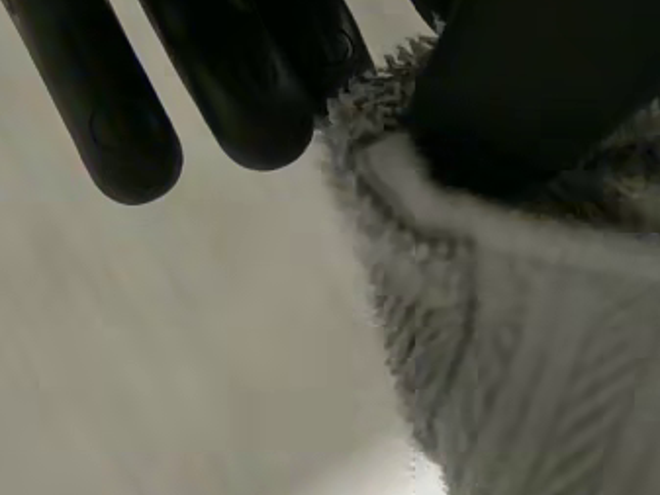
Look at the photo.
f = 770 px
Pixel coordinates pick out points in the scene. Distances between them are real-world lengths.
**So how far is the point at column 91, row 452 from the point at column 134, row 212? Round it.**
18 cm

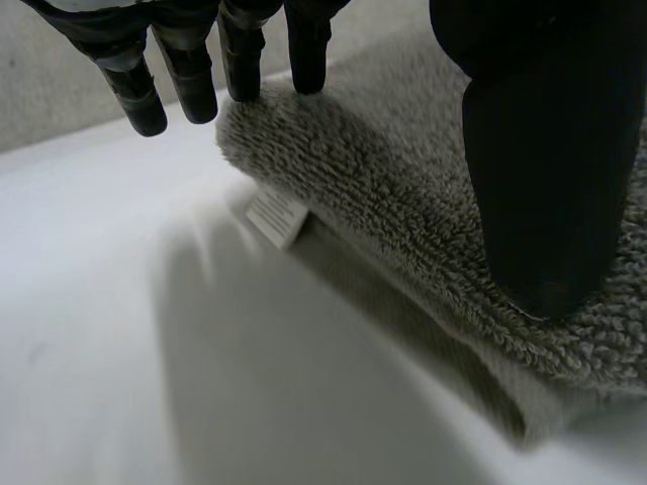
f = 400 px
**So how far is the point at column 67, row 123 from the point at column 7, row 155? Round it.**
10 cm

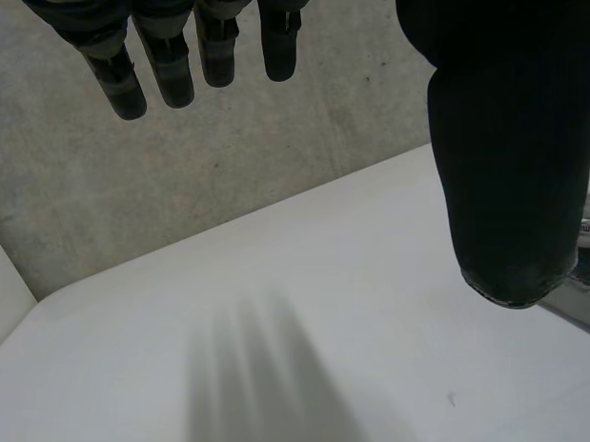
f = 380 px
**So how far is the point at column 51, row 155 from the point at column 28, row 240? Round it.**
14 cm

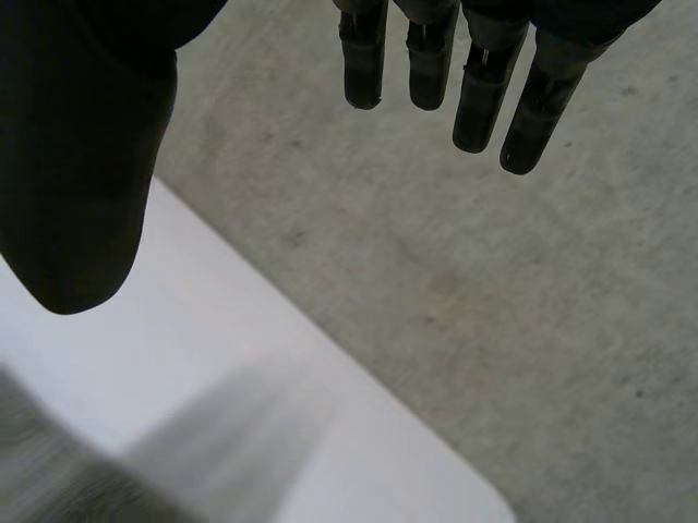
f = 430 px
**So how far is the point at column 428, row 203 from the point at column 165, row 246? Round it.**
32 cm

